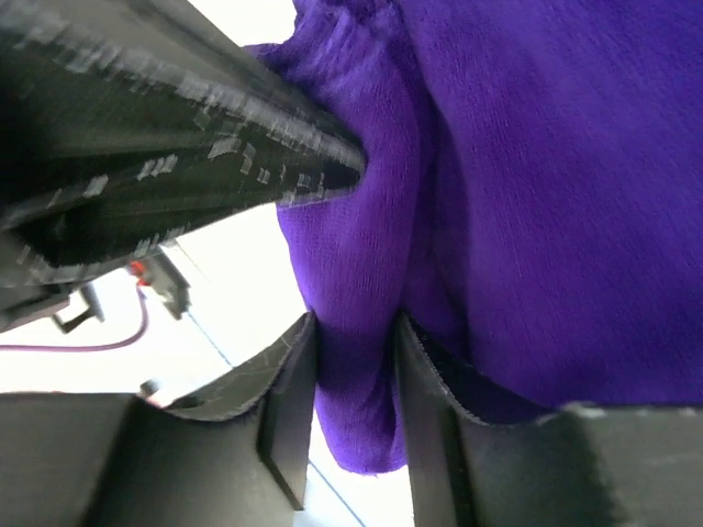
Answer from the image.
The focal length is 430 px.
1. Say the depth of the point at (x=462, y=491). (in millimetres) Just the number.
62
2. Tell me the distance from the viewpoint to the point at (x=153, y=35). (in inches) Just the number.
2.9
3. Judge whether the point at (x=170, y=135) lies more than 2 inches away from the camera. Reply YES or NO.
YES
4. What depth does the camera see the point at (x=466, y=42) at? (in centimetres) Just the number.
10.2
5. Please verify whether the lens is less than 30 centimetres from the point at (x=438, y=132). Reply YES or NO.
YES
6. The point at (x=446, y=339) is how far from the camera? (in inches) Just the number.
5.8
